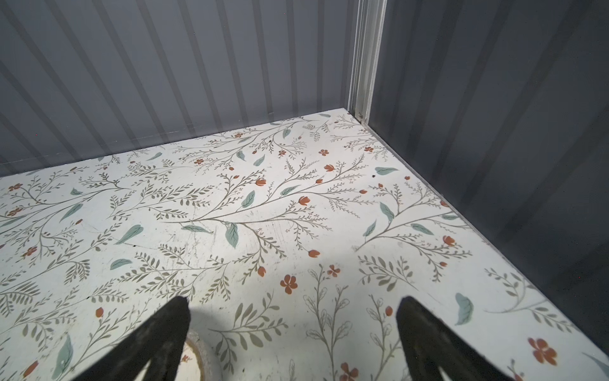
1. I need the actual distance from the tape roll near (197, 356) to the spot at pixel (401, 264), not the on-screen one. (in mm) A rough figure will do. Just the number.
191
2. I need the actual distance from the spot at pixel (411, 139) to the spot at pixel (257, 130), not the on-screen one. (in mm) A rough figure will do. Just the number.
285
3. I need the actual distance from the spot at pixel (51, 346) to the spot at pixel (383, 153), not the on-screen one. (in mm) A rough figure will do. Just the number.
429
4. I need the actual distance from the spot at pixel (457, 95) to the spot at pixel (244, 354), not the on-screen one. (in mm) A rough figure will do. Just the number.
360
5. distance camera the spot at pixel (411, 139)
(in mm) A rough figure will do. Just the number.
367
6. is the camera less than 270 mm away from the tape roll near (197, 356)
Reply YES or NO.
YES
